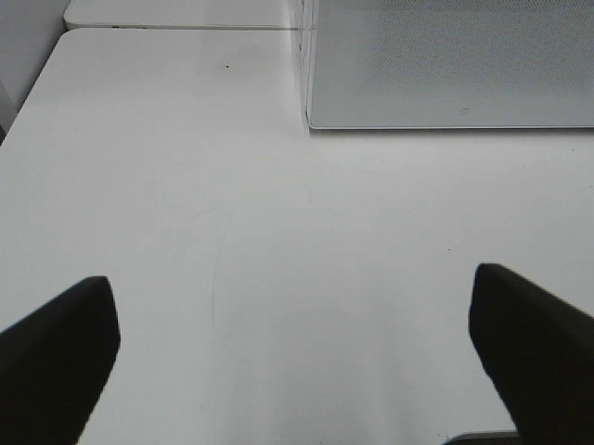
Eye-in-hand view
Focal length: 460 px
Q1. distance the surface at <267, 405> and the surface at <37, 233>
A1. That's roughly 27.2 cm.

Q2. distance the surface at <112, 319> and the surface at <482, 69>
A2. That's roughly 46.4 cm.

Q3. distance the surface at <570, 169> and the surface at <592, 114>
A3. That's roughly 8.1 cm.

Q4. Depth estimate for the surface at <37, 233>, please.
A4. The depth is 43.6 cm.

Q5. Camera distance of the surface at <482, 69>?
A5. It's 47.9 cm away.

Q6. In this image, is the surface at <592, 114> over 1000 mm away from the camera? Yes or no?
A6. No

